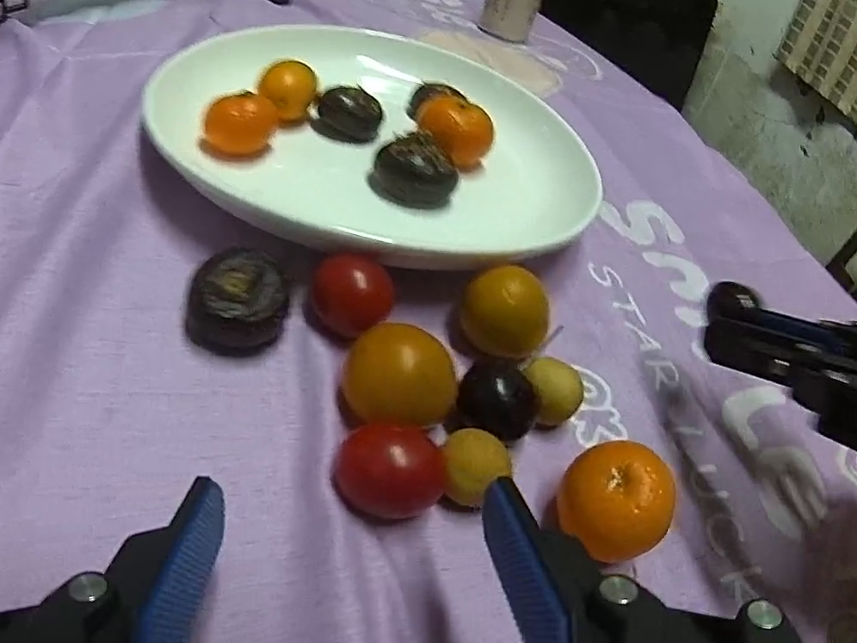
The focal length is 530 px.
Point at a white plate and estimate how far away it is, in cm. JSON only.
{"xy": [534, 193], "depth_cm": 28.2}
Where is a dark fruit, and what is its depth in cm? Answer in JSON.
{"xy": [496, 398], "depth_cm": 16.6}
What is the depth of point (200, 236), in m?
0.220
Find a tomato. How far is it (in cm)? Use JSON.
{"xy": [391, 472], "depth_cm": 14.3}
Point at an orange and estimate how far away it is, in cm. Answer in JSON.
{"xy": [616, 496], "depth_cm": 14.0}
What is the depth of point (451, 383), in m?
0.165
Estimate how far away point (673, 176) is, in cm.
36.7
